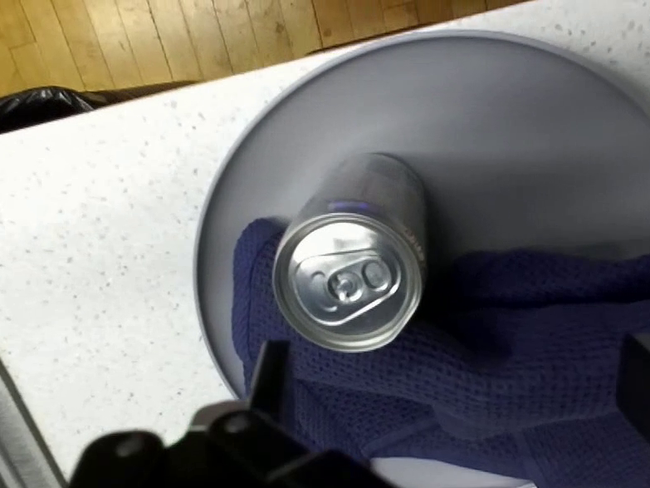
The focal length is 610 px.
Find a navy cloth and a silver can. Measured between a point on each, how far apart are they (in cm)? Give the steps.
Navy cloth: pixel (482, 396), depth ≈ 24.3 cm
Silver can: pixel (349, 263), depth ≈ 21.5 cm
Gap across the image ≈ 7.5 cm
Depth gap = 24.3 - 21.5 = 2.8 cm
Total distance = √(gap across the image² + depth gap²) = √(7.5² + 2.8²) = 8.0 cm
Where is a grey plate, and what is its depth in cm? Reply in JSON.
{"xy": [545, 160], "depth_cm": 29.4}
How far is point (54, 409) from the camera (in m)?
0.394
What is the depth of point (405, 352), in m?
0.252
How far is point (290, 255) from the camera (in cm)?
21.9
